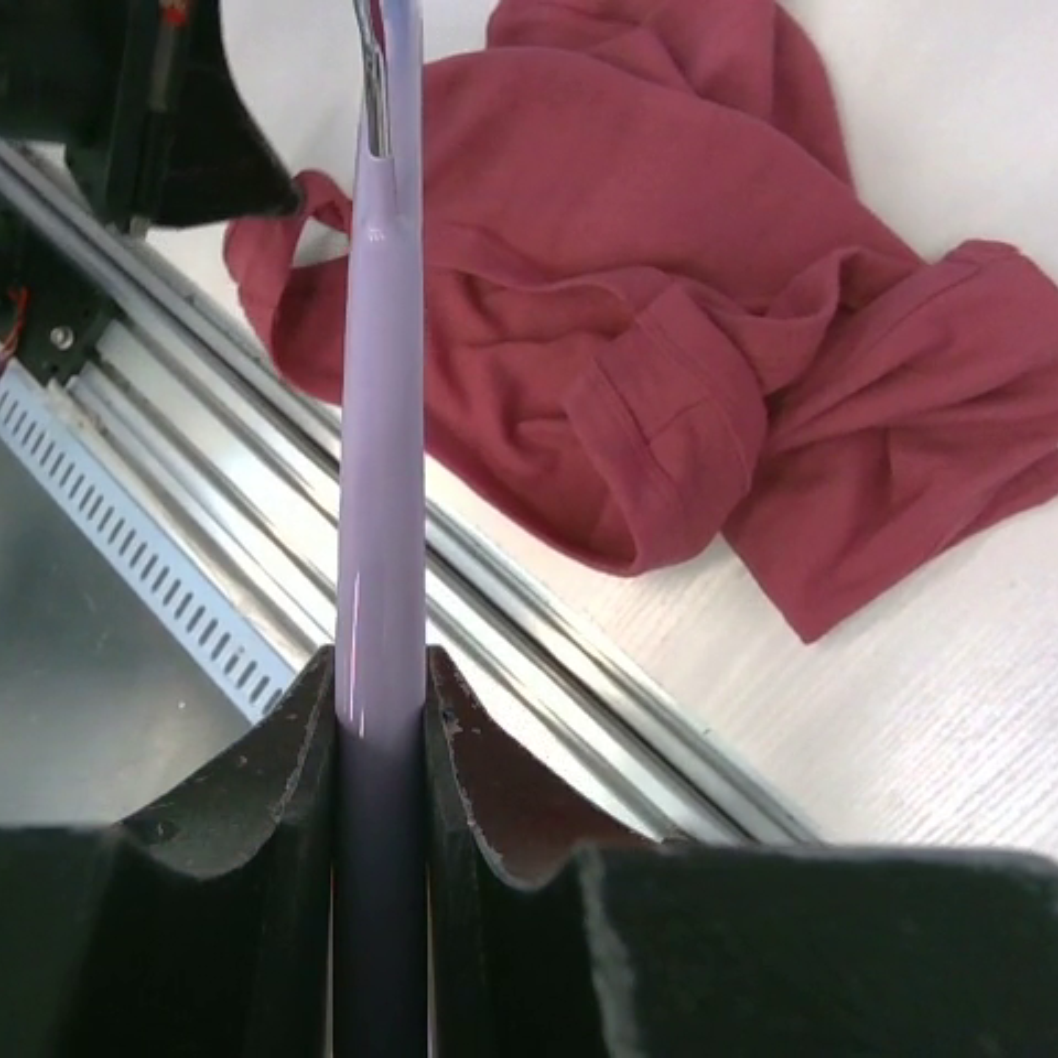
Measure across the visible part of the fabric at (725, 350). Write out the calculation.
True size ≈ 29.2 cm
Opposite edges: (439, 62), (929, 556)
Size in pixels = √((929 − 439)² + (556 − 62)²) = 696 px
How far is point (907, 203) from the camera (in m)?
0.325
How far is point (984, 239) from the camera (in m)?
0.314
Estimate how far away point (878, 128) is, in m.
0.330
